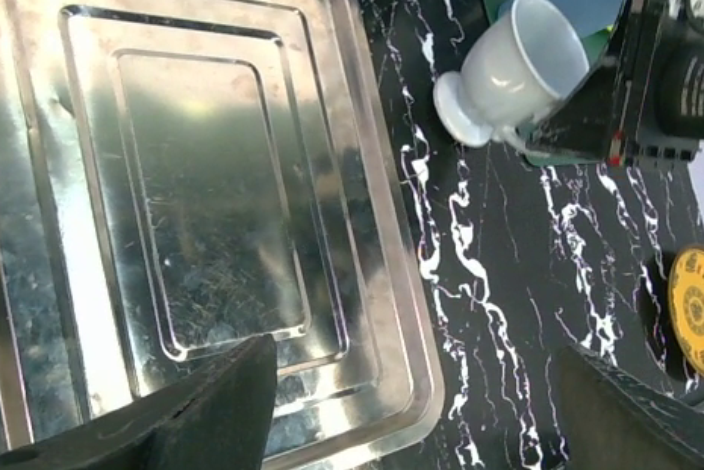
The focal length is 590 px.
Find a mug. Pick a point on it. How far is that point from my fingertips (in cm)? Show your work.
Where the fingertips would meet: pixel (420, 355), depth ~ 14.9 cm
Mug: pixel (527, 64), depth ~ 38.8 cm
Forward = object depth - fingertip depth = 38.8 - 14.9 = 23.9 cm
Right of the fingertips ~ 6.8 cm
Down from the fingertips ~ -16.0 cm
Straight-line distance = sqrt(forward**2 + right**2 + down**2) = sqrt(23.9**2 + 6.8**2 + (-16.0)**2) = 29.6 cm
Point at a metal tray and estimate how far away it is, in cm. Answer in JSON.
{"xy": [171, 182], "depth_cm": 33.2}
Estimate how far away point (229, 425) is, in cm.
11.1
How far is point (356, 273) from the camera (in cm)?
39.6
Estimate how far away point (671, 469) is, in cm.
8.4
